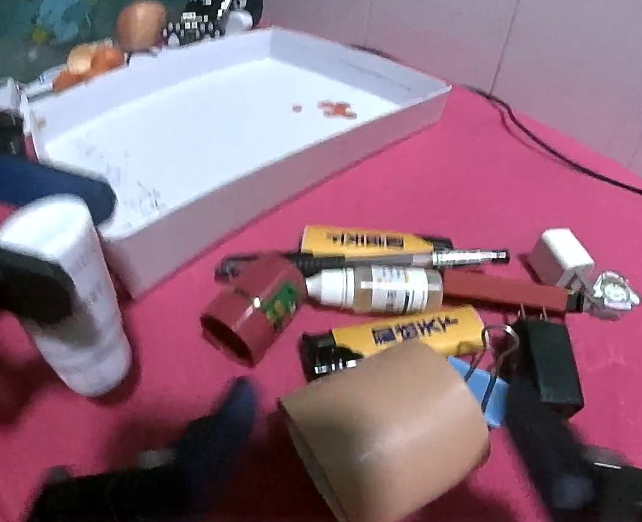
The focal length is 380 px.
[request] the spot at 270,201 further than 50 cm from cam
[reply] No
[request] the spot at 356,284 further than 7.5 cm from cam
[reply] Yes
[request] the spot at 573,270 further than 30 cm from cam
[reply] No
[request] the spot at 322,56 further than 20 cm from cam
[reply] Yes
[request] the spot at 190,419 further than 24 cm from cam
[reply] No
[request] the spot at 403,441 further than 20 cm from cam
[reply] No
